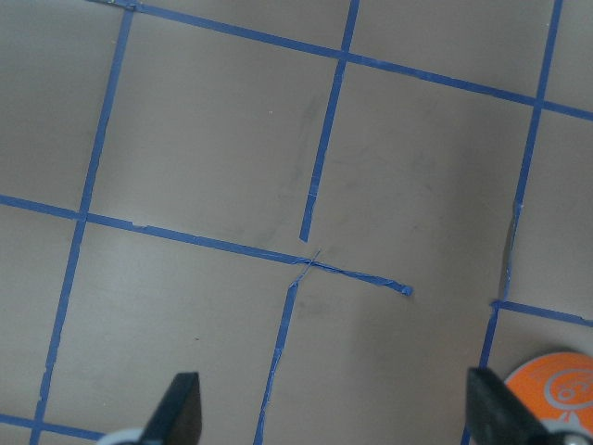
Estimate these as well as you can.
The surface at (474, 286) lies at a distance from the surface at (173, 204) of about 35.5 centimeters.
From the lens, the surface at (473, 130) is about 49.6 centimeters away.
The depth of the surface at (293, 300) is 48.4 centimeters.
In this image, the depth of the surface at (255, 19) is roughly 48.1 centimeters.
The z-distance from the camera to the surface at (411, 83) is 49.2 centimeters.
The camera is separated from the surface at (173, 204) by 47.6 centimeters.
The 3D distance between the surface at (306, 95) and the surface at (411, 83) comes to 12.2 centimeters.
